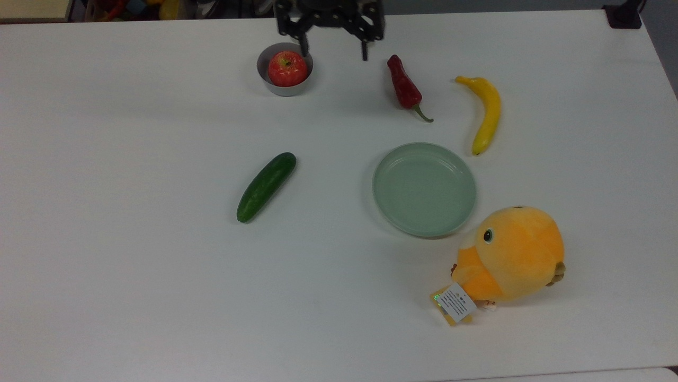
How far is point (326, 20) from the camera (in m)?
0.648
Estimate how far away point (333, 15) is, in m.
0.626
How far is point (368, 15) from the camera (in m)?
0.626
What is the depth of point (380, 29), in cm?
64.5
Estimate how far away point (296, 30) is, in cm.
67.1
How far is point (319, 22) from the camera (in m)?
0.652
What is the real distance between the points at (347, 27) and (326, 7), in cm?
5.7
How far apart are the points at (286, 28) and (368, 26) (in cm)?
11.7
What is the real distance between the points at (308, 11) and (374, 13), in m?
0.091
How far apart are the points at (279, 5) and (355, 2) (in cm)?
10.3
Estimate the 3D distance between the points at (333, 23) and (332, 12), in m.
0.021
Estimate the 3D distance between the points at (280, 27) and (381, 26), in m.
0.144
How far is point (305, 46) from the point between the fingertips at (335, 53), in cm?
4.5
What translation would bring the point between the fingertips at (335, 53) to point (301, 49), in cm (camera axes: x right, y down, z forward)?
-5.0, -0.4, -1.2
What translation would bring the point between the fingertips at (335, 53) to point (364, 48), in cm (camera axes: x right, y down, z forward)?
4.2, 0.2, -3.6
